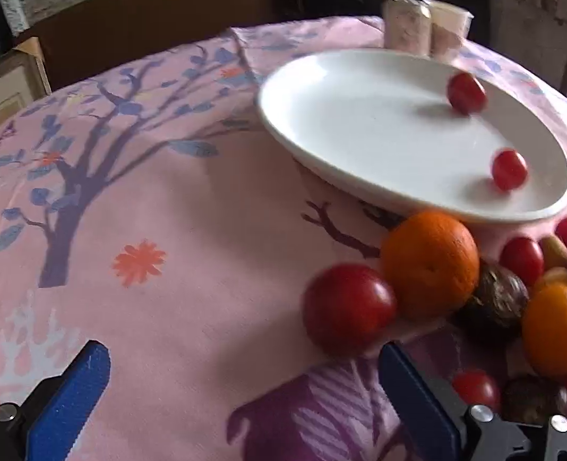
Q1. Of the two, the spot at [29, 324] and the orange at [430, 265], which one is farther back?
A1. I'd go with the spot at [29, 324].

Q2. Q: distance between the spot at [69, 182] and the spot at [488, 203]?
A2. About 32.4 centimetres.

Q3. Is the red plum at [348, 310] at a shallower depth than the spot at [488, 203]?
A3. yes

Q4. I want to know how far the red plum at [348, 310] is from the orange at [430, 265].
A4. Straight line: 4.0 centimetres.

